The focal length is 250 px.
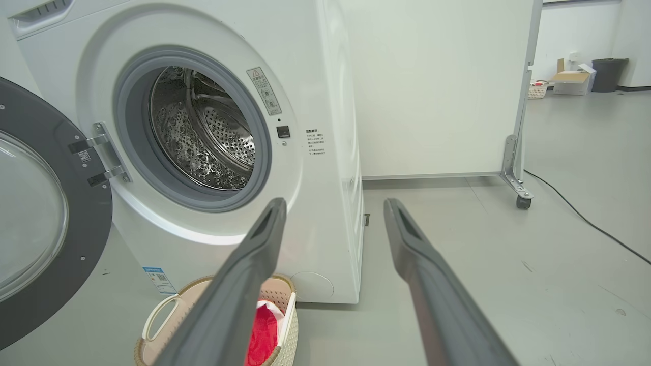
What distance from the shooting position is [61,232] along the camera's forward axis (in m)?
0.381

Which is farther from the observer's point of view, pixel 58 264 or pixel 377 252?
pixel 377 252

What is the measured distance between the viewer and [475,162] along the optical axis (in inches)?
39.42

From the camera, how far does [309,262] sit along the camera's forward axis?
0.551 metres

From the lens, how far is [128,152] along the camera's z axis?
51.1 cm

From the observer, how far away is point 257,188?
50.0 cm

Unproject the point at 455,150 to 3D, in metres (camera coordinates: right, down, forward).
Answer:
(0.537, -0.125, 0.994)

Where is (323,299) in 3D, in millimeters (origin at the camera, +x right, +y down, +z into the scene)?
(5, 284, 603)

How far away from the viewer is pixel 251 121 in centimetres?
43.0

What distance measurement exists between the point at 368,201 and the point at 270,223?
39.59 inches

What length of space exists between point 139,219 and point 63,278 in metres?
0.174

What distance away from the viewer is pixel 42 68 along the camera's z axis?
1.395ft

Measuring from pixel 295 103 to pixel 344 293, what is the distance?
0.436 meters

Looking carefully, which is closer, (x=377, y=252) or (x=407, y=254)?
(x=407, y=254)

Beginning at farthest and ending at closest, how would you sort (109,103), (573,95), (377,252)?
(573,95) → (377,252) → (109,103)

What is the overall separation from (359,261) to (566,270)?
0.520m

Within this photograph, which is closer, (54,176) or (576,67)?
(54,176)

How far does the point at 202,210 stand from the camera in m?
0.560

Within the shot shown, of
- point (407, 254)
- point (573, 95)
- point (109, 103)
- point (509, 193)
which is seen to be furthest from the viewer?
point (573, 95)

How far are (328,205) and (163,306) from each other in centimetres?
42.4

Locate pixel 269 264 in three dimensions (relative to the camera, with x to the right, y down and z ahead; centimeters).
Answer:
(-1.7, 2.7, 8.3)

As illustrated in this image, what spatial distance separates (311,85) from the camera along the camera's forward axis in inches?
14.81

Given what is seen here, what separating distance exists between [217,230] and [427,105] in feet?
2.728
